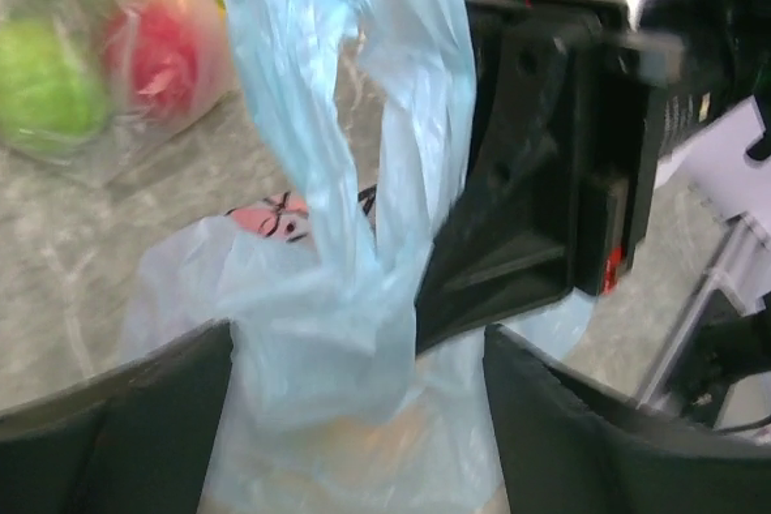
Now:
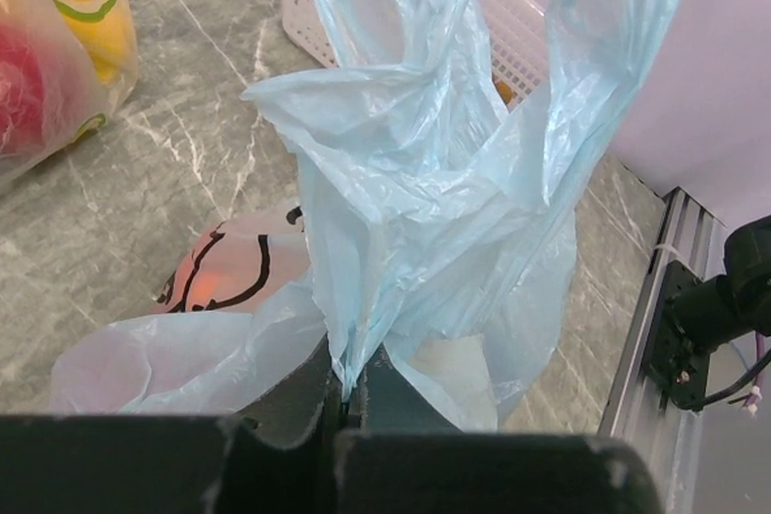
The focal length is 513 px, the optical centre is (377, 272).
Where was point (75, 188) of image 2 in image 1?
[201, 152]
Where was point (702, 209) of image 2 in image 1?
[759, 242]
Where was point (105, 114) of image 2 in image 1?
[231, 90]
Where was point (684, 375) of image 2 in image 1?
[707, 396]
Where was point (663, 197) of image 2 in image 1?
[724, 221]
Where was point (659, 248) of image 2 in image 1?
[710, 272]
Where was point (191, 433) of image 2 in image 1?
on the gripper
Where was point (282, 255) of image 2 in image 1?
hidden
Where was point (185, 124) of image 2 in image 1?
hidden
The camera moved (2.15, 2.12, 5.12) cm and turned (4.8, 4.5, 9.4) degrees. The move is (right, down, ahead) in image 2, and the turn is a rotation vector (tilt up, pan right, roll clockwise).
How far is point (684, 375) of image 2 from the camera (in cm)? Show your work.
Match in image 1: (707, 396)
Lens distortion: small
With the camera's turn undone = (707, 396) rotated by (-4.8, -4.5, -9.4) degrees = (677, 384)
Disparity in y = 384 - 375 = 9 px, too small to triangulate
Depth ≈ 48.9 cm
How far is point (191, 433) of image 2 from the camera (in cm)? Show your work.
Match in image 1: it moves with the camera, so can't triangulate
Depth ≈ 3.4 cm
